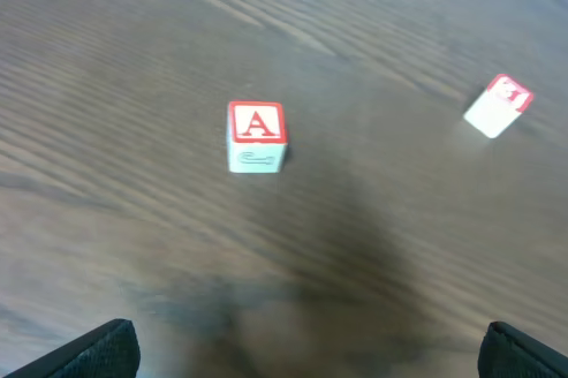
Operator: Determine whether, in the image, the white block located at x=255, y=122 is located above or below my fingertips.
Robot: Above.
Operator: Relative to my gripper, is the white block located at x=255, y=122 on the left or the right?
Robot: Left.
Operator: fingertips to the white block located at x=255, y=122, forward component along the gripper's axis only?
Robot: Around 0.137 meters.
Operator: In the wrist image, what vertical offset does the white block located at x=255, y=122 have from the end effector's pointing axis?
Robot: Up: 0.023 meters.
